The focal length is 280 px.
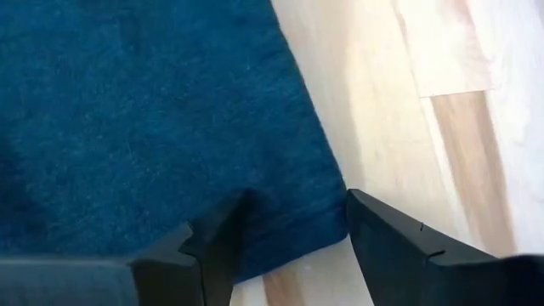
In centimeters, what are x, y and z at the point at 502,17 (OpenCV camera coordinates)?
(11.5, -7.0, 13.7)

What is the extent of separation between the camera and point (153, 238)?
0.10 m

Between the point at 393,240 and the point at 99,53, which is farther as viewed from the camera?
the point at 99,53

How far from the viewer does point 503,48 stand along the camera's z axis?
13.5 cm

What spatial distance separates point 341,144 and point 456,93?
6.3 cm

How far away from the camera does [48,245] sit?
0.10 meters

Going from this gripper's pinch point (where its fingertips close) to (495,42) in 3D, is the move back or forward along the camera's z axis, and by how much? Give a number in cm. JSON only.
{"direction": "forward", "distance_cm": 2.5}

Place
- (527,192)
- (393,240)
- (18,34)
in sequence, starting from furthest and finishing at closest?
(527,192)
(18,34)
(393,240)

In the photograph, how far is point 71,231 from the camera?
10.1 centimetres

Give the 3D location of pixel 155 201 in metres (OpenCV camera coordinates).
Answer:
(-0.045, 0.018, 0.105)

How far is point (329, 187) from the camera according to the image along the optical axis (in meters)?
0.11

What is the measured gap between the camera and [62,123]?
10.6 cm

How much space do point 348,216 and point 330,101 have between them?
48mm

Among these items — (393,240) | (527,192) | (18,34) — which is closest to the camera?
(393,240)

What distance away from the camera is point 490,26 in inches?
5.33

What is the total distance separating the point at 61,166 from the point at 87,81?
0.114 feet

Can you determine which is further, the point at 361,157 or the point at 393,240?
the point at 361,157

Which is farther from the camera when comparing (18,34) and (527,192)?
(527,192)

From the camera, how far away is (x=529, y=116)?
13.1cm

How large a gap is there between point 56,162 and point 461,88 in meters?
0.17

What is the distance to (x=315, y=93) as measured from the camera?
0.378 ft

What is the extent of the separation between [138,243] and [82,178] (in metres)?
0.03

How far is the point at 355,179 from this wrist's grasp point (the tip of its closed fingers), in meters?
0.03

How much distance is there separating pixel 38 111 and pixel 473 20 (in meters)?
0.20

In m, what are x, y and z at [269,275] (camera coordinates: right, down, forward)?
(-0.002, 0.045, 0.102)

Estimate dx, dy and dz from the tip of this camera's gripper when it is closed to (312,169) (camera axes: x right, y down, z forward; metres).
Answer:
(0.005, -0.013, 0.001)

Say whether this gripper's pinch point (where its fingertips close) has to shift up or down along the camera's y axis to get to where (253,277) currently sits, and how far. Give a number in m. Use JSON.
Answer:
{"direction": "down", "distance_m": 0.026}
